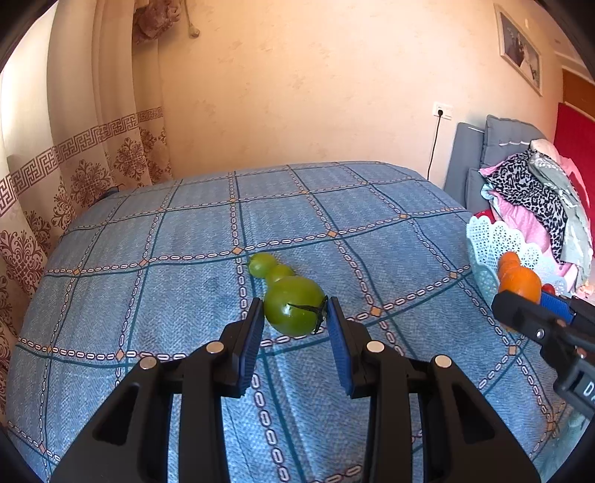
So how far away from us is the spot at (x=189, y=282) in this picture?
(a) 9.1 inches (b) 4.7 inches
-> (a) 9.1 inches
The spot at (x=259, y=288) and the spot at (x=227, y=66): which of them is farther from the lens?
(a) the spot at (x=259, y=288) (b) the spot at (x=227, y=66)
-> (b) the spot at (x=227, y=66)
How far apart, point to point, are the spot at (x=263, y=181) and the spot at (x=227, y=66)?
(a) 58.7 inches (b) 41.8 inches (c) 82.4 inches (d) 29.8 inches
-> (d) 29.8 inches
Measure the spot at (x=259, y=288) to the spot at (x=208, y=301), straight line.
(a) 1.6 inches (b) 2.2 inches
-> (b) 2.2 inches
